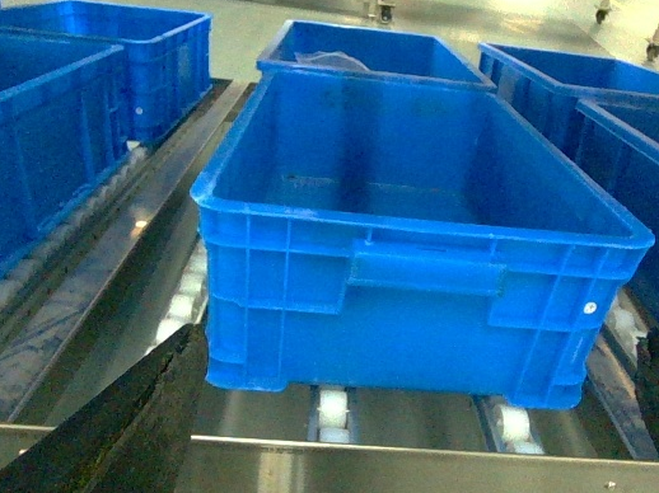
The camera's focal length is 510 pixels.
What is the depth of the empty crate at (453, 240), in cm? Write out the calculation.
Physical size ≈ 29.8 cm
Opposite edges: (200, 225), (643, 252)
Size in pixels = √((643 - 200)² + (252 - 225)²) = 444 px
Depth = focal length · physical size / size in pixels = 510 · 29.8 / 444 = 34.2 cm
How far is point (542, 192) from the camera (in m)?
0.53
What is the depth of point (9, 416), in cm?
35.1
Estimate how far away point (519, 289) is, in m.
0.36
